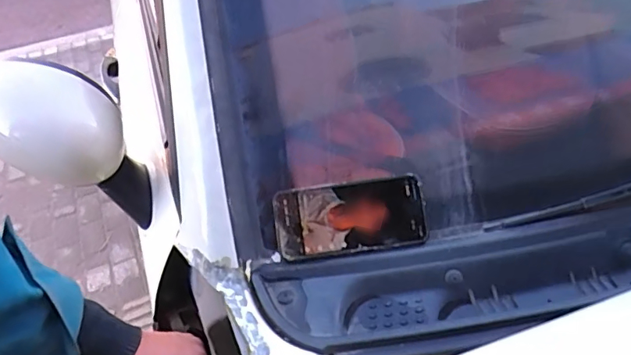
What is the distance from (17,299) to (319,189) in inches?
11.88

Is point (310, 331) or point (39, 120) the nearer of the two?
point (310, 331)

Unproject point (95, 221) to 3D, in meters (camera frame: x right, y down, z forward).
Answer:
(-0.933, 0.187, 2.073)

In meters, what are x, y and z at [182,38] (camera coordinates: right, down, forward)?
(-0.164, -0.171, 0.602)

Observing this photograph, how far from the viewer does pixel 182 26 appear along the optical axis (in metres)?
0.61

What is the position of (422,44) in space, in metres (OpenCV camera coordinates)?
(0.291, -0.360, 1.321)

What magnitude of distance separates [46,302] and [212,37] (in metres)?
0.34

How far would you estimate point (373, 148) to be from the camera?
1.17 metres

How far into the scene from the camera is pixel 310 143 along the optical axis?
4.127 ft

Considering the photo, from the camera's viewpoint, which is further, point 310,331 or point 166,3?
point 166,3

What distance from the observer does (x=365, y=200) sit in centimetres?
53.1

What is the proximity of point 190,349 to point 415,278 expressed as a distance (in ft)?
0.82

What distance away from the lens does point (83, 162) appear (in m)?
0.59

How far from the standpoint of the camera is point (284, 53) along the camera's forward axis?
5.181 feet

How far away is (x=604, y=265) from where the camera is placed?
515mm

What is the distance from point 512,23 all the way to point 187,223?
1720 millimetres

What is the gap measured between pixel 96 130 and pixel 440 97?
3.617ft

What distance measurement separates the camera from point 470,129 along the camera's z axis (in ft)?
3.90

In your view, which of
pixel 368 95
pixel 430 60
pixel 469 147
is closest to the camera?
pixel 469 147

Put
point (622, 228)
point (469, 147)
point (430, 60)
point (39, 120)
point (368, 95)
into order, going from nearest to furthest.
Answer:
point (622, 228), point (39, 120), point (469, 147), point (430, 60), point (368, 95)

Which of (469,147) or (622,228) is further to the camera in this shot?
(469,147)

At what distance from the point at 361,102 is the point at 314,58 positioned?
0.23 metres

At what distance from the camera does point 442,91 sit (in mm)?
1468
